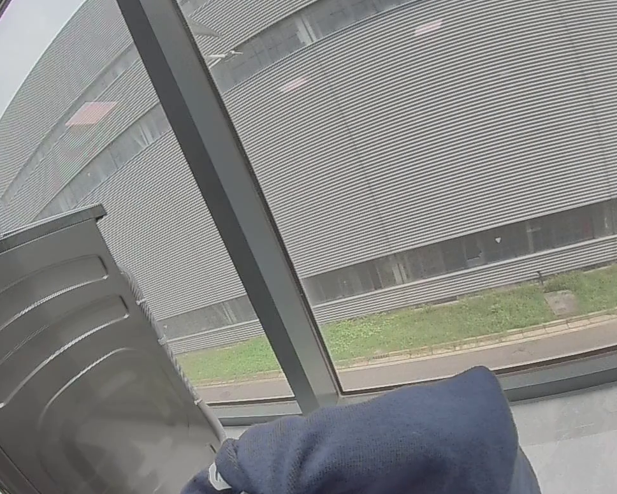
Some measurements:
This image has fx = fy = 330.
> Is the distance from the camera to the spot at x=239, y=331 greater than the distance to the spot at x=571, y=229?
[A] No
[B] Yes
[B] Yes
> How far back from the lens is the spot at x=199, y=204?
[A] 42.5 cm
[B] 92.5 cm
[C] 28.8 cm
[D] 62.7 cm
[B] 92.5 cm
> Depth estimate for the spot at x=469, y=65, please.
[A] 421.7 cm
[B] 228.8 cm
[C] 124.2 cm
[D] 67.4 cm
[D] 67.4 cm
